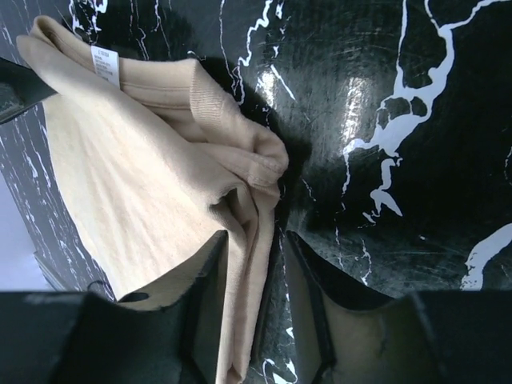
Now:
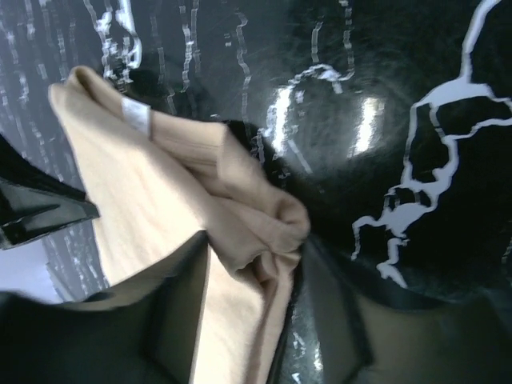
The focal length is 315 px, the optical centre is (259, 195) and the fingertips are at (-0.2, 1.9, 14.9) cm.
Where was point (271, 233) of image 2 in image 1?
[247, 167]
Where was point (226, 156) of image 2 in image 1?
[197, 92]
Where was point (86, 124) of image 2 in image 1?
[55, 76]
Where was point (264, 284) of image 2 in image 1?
[245, 226]
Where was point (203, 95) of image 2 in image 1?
[176, 31]
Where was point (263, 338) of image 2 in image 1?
[248, 288]
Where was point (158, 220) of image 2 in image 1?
[134, 176]
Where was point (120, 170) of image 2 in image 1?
[93, 125]
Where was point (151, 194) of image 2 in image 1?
[125, 148]
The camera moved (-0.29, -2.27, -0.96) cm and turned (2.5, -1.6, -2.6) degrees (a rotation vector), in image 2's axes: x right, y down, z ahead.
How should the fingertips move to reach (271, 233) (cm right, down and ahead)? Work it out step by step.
Match in image 1: (247, 167)
Lens distortion: small
Without the rotation = (247, 167) rotated by (-2.5, 1.6, 2.6) degrees = (257, 181)
Parallax in y = 181 - 233 = -52 px
Pixels from centre = 181 - 195 = -14 px
Depth = (focal length · move down - pixels from centre · move ahead) / parallax = (315 · (-2.27) - (-14) · (-0.96)) / (-52) = (-715.05 - 13.44) / (-52) = -728.49 / (-52) = 14.0 cm
Right of the camera = (x - centre x) · depth / focal length = (271 - 259) · 14.0 / 315 = 0.5 cm
Down from the camera = (y - centre y) · depth / focal length = (233 - 195) · 14.0 / 315 = 1.7 cm
Offset = (right, down, depth) - fingertips = (0.5, 1.7, 14.0) - (-0.2, 1.9, 14.9) = (0.7, -0.2, -0.9) cm
Between the fingers? yes
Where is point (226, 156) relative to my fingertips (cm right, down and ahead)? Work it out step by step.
Match in image 1: (197, 92)
Lens distortion: small
Without the rotation = (197, 92) rotated by (-2.5, 1.6, 2.6) degrees = (211, 105)
Parallax in y = 105 - 156 = -51 px
Pixels from centre = 105 - 195 = -90 px
Depth = (focal length · move down - pixels from centre · move ahead) / parallax = (315 · (-2.27) - (-90) · (-0.96)) / (-51) = (-715.05 - 86.4) / (-51) = -801.45 / (-51) = 15.7 cm
Right of the camera = (x - centre x) · depth / focal length = (226 - 259) · 15.7 / 315 = -1.6 cm
Down from the camera = (y - centre y) · depth / focal length = (156 - 195) · 15.7 / 315 = -1.9 cm
Offset = (right, down, depth) - fingertips = (-1.6, -1.9, 15.7) - (-0.2, 1.9, 14.9) = (-1.4, -3.8, 0.8) cm
Between the fingers? no
